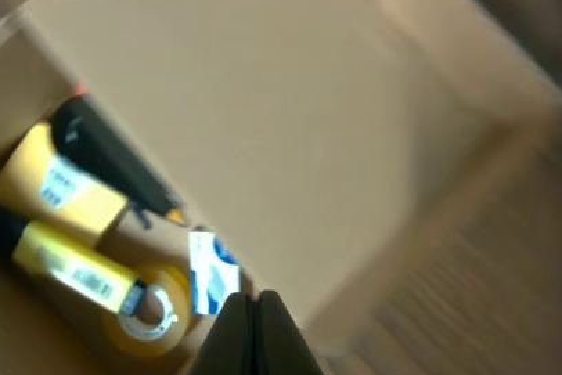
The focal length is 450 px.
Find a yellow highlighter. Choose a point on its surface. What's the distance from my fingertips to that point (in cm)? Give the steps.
Where the fingertips would meet: at (248, 327), depth ≈ 9.5 cm
Yellow highlighter: at (21, 241), depth ≈ 28.5 cm
Forward = object depth - fingertip depth = 28.5 - 9.5 = 19.0 cm
Right of the fingertips ≈ -14.5 cm
Down from the fingertips ≈ 1.6 cm
Straight-line distance = √(forward² + right² + down²) = √(19.0² + (-14.5)² + 1.6²) = 24.0 cm
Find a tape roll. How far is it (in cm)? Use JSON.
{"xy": [147, 339], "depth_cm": 27.7}
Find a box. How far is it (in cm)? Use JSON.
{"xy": [295, 65], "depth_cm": 20.4}
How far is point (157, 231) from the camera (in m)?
0.294
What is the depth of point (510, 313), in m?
0.280
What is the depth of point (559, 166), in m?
0.280
